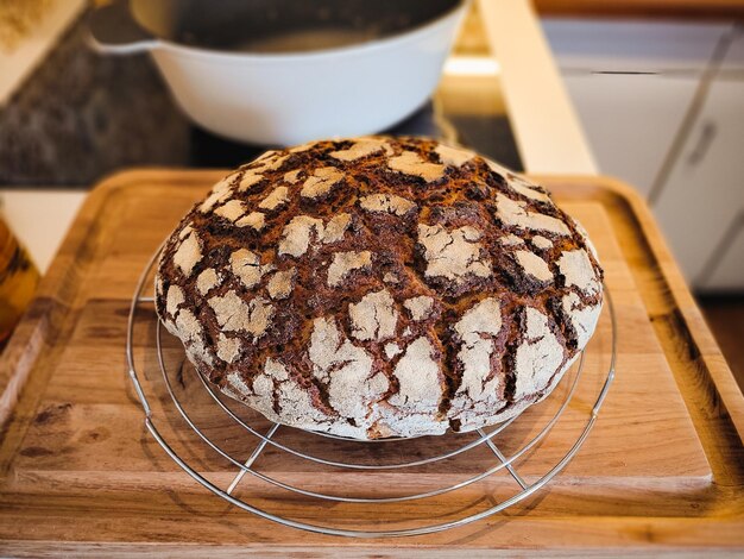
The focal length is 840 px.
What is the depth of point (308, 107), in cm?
64.4
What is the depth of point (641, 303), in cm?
57.9
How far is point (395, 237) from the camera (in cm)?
47.9
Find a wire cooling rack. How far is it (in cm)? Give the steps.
Location: (333, 450)
Opposite edges: (147, 418), (565, 464)
Apparent size = √((565 − 147)² + (464 − 418)²) = 421 px
Real size ≈ 24.9 cm
Depth = focal length × real size ÷ apparent size = 840 × 24.9 ÷ 421 = 49.7 cm
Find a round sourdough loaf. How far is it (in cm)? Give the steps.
Location: (380, 287)
Opposite edges: (156, 280), (601, 297)
Apparent size = √((601 − 156)² + (297 − 280)²) = 445 px
Real size ≈ 25.0 cm
Depth = focal length × real size ÷ apparent size = 840 × 25.0 ÷ 445 = 47.2 cm
